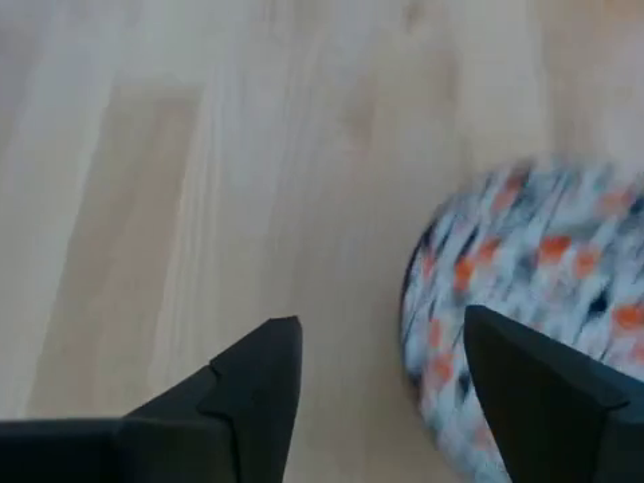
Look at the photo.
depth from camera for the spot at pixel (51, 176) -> 22 cm
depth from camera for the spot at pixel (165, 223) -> 21 cm
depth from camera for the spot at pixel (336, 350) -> 19 cm
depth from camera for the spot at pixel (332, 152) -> 22 cm
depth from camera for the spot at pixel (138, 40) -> 25 cm
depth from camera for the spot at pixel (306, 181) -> 22 cm
